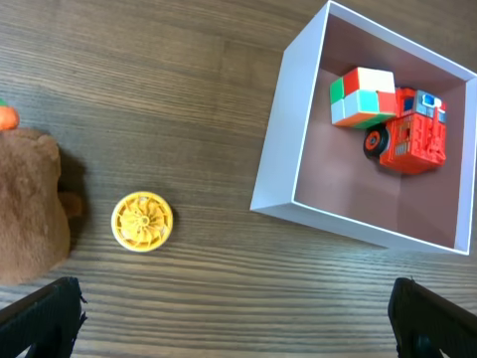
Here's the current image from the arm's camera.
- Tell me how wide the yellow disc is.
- 2.0 inches.
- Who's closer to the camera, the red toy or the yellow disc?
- The yellow disc.
